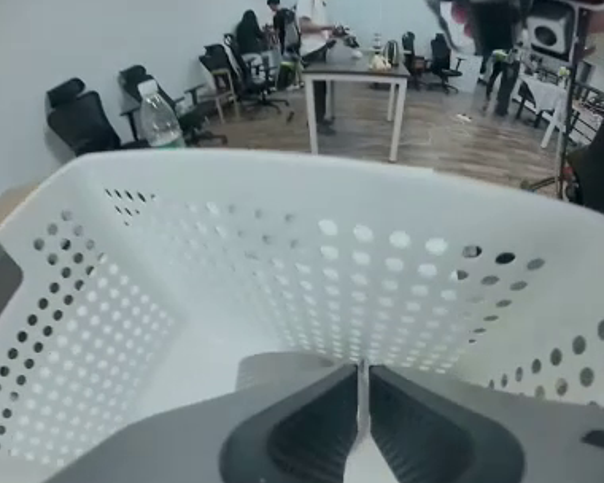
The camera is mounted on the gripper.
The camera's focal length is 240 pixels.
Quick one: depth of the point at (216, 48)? Roughly 2.84 metres from the viewpoint.
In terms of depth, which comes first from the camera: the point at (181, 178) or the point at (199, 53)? The closer one is the point at (181, 178).
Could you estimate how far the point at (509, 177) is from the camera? 1.71 metres from the camera.
